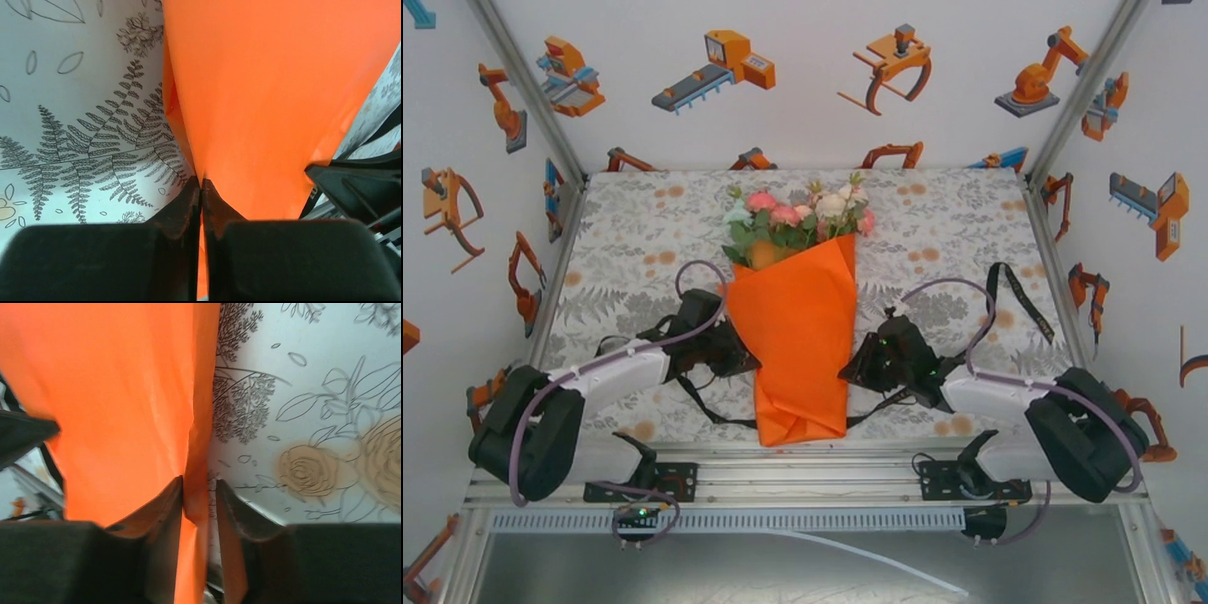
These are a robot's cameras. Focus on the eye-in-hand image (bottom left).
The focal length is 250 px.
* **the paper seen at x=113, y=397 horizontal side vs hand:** left
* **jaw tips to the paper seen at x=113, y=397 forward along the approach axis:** 0.062 m
